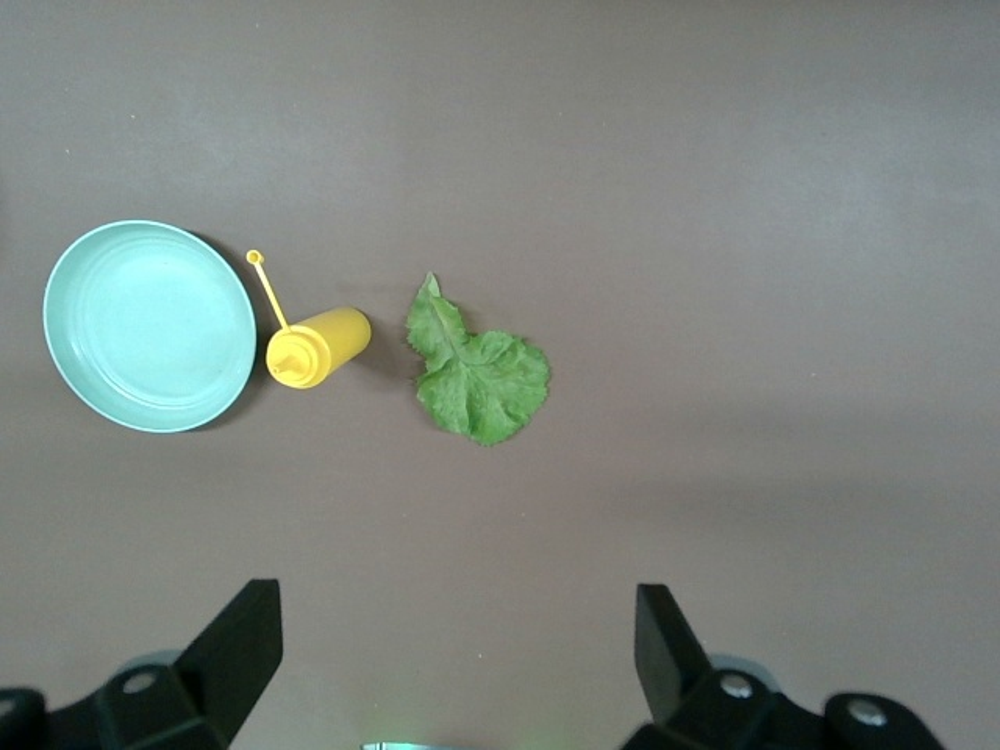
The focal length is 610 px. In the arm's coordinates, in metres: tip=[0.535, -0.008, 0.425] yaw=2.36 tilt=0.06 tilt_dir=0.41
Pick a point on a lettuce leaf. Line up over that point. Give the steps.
Lettuce leaf: pixel (477, 375)
Going straight down, the gripper lands at: (498, 364)
Offset right in the picture ≈ -0.021 m
Offset up in the picture ≈ -0.011 m
Picture right, in the arm's axes = (cos(yaw), sin(yaw)) = (cos(2.36), sin(2.36)) = (-0.710, 0.704)
Picture up, in the arm's axes = (-sin(yaw), cos(yaw)) = (-0.704, -0.710)
Move = offset right × picture right + offset up × picture up = -0.021 × (-0.710, 0.704) + (-0.011) × (-0.704, -0.710) = (0.023, -0.007) m
Target = tip + move = (0.535, -0.008) + (0.023, -0.007) = (0.558, -0.015) m
Length of the move = √(0.023² + (-0.007)²) = 0.024 m
Already lined up (within 0.02 m)? 0.024 ≥ 0.02, so no
